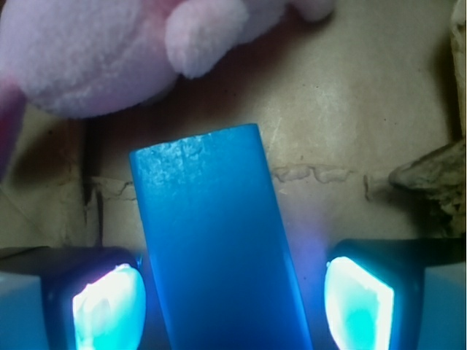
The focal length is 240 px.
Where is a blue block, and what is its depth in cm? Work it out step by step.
Location: (226, 278)
Endpoints: (152, 265), (285, 234)
Size in pixels = sqrt((285 - 152)^2 + (265 - 234)^2) = 137 px
Real size ≈ 2.8 cm
Depth = focal length * real size / size in pixels = 240 * 2.8 / 137 = 4.9 cm
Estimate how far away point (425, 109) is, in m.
0.063
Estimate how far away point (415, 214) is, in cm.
6.2
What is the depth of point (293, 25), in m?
0.067
